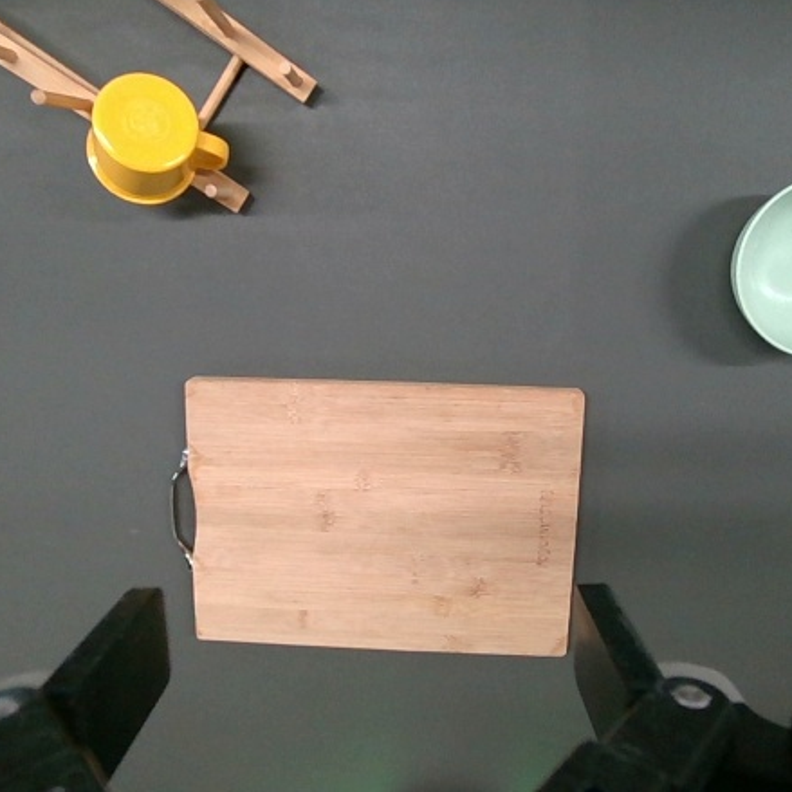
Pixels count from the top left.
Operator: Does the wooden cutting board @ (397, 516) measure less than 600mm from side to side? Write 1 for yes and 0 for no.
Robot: 1
